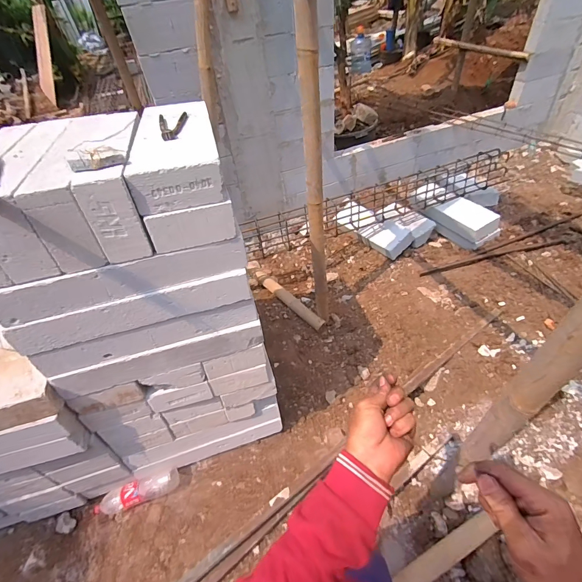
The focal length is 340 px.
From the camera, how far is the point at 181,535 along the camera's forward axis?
1.30 meters

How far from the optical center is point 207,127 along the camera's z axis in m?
0.89

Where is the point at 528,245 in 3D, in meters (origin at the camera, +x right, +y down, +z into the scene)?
(1.370, -0.268, 1.905)

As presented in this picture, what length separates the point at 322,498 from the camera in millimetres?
388

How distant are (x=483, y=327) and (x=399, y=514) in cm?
91.2

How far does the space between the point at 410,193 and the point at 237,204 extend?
1.20 m

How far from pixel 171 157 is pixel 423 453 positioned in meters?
1.44

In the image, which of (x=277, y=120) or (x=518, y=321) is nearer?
(x=518, y=321)

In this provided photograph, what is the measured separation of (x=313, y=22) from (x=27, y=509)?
1921mm

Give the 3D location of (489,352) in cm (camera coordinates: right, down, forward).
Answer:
(89.6, 27.5, 150.7)

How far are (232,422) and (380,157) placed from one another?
2.14 m

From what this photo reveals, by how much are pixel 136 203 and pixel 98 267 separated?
18.7 cm

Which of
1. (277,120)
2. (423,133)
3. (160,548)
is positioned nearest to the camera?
(160,548)

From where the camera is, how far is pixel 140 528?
52.45 inches

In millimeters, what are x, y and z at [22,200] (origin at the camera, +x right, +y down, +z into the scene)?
(-512, -174, 667)

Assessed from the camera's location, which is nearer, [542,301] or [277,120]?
[542,301]

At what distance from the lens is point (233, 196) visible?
2.35 metres

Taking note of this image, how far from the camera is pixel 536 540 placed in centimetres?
29.3

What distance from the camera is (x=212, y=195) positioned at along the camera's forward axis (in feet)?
2.53

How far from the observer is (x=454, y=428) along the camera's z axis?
4.600 feet

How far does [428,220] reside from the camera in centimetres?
215.7

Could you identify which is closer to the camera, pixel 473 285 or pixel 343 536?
pixel 343 536

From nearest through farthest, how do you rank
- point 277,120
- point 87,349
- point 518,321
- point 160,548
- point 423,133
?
point 87,349 < point 160,548 < point 518,321 < point 277,120 < point 423,133
